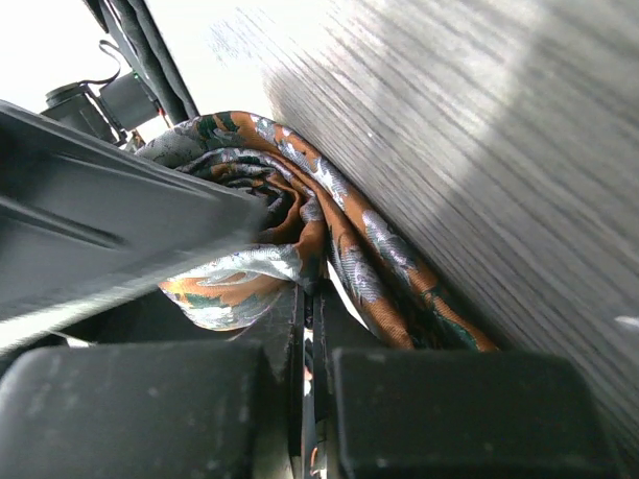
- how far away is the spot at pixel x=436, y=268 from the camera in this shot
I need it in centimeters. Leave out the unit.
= 9.0
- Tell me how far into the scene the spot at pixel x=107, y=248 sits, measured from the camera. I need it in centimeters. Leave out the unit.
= 10.4
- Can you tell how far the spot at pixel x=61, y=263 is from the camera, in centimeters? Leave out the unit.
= 10.2
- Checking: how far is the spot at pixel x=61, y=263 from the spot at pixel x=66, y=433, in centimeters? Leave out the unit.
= 8.6
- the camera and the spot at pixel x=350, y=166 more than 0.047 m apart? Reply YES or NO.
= YES
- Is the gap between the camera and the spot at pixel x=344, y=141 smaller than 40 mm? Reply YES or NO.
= NO
